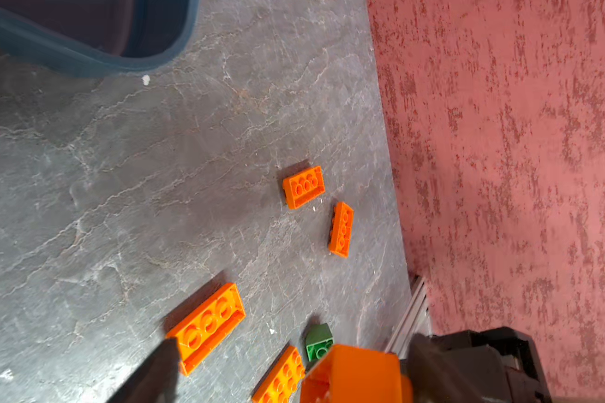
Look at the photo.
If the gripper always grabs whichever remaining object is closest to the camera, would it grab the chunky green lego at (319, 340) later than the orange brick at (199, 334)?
yes
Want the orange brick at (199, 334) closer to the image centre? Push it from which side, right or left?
left
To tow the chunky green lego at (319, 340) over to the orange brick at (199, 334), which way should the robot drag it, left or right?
left
